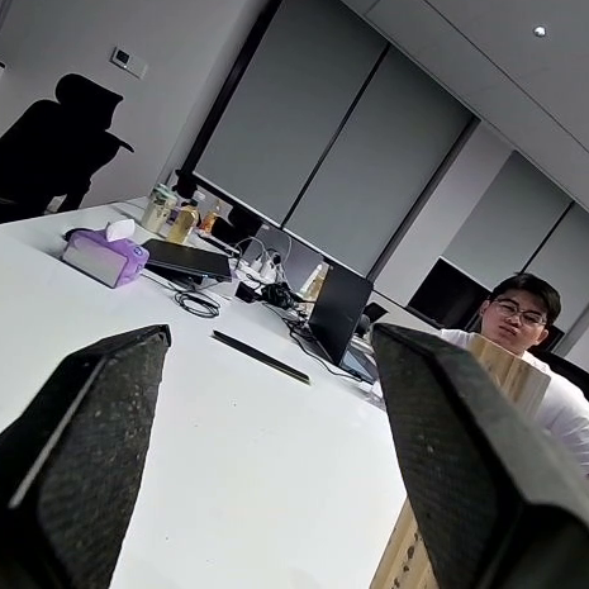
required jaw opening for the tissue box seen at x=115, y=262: 6 cm
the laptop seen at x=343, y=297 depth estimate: 103 cm
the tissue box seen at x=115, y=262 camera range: 59 cm
